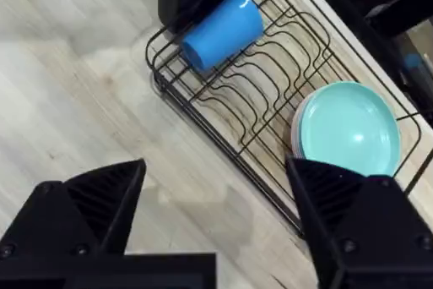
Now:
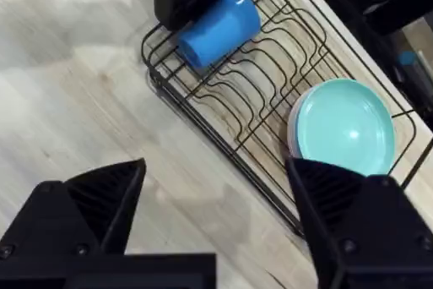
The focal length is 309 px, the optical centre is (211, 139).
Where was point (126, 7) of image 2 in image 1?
[130, 11]
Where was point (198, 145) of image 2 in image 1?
[202, 148]
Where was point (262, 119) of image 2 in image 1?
[265, 122]
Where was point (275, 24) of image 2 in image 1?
[279, 28]
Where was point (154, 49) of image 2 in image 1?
[158, 52]
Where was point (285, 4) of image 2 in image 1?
[289, 8]
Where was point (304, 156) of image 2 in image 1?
[306, 158]
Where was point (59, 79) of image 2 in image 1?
[64, 81]
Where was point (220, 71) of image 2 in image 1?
[224, 74]
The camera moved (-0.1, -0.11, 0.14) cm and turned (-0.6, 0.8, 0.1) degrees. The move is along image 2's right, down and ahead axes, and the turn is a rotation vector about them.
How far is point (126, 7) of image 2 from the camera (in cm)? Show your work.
In image 1: (130, 11)
Lens distortion: small
Without the rotation = (130, 11) rotated by (0.6, -0.8, -0.1) degrees = (125, 7)
Shift in x = 125 − 126 = -1 px, too small to triangulate
Depth ≈ 46.7 cm
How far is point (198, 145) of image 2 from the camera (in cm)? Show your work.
In image 1: (202, 148)
Lens distortion: small
Without the rotation = (202, 148) rotated by (0.6, -0.8, -0.1) degrees = (198, 145)
Shift in x = 198 − 198 = 0 px, too small to triangulate
Depth ≈ 46.8 cm
